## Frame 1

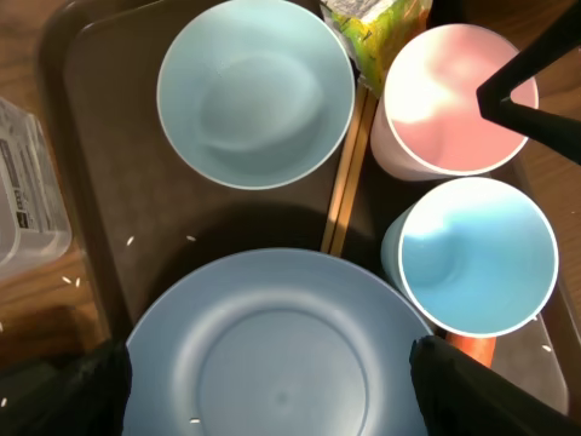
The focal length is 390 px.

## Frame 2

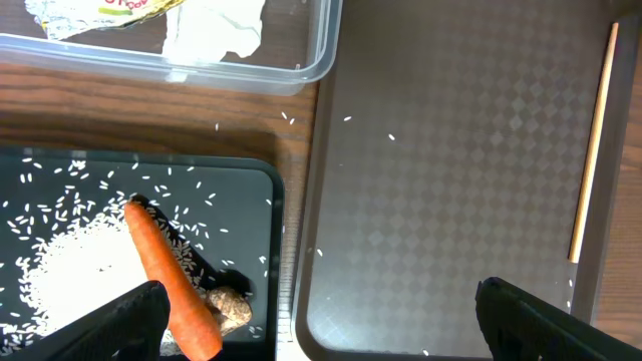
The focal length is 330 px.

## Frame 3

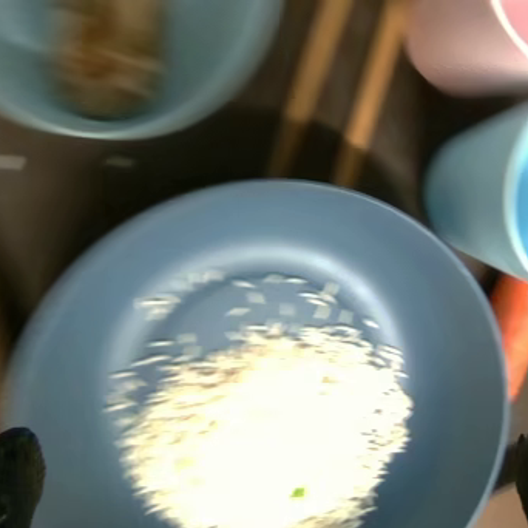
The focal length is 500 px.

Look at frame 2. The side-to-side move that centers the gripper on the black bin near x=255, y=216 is 2.4 in to the left.
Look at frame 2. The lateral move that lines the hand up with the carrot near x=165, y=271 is 4.8 in to the left.
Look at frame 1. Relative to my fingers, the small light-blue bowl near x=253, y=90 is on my left.
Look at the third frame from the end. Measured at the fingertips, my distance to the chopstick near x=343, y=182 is 7.7 in.
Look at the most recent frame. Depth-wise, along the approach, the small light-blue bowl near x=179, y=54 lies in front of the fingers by 5.8 in.
